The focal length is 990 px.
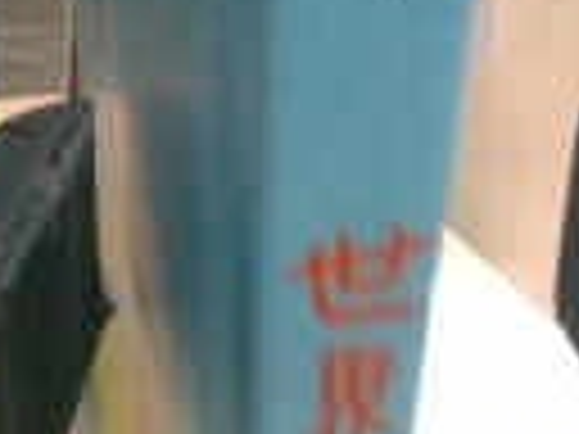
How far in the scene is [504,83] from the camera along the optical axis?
0.35 metres

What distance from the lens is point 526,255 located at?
0.35m

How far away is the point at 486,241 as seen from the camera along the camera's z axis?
37.2 cm

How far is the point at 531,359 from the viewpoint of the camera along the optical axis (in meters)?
0.33

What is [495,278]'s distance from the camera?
0.37m

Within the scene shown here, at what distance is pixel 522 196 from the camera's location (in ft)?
1.16

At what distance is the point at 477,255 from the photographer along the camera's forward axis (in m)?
0.38

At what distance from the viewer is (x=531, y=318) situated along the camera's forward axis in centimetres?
34.9
